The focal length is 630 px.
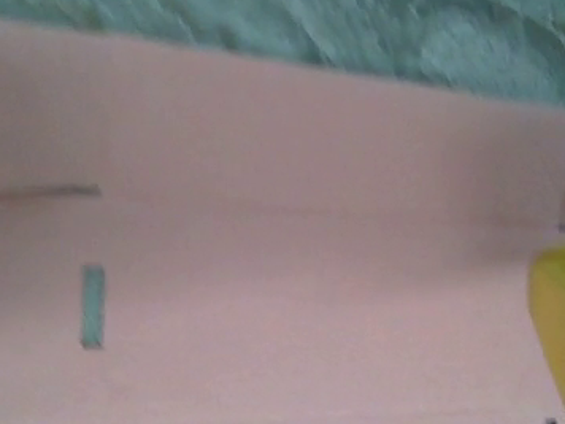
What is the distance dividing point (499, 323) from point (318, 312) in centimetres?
6.3

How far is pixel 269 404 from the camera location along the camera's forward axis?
0.551 feet

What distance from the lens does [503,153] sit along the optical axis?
201 millimetres

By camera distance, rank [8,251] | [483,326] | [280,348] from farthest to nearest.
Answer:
[483,326] > [280,348] > [8,251]

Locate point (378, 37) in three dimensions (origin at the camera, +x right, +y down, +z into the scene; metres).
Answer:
(0.028, -0.051, 0.188)

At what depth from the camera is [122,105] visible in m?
0.161

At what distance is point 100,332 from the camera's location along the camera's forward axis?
15.5 centimetres

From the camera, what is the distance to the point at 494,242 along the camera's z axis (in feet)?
0.647

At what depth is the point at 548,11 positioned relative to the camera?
0.692ft

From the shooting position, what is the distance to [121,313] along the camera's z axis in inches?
6.17

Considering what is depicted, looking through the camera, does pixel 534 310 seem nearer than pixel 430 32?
Yes

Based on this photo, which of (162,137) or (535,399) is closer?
(162,137)

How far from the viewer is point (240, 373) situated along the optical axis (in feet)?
0.544

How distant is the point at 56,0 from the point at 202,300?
0.271 ft

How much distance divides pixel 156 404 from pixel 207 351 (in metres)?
0.019

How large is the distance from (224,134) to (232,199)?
0.057 feet

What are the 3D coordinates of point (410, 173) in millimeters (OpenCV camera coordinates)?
(38, -11, 188)

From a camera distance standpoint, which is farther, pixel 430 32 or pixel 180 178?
pixel 430 32

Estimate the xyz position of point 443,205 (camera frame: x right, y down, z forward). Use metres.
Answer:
(0.050, -0.002, 0.191)

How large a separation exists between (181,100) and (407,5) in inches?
3.01

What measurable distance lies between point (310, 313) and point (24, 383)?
0.076 metres

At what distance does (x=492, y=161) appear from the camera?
0.653 ft

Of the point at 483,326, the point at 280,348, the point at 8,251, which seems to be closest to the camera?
the point at 8,251
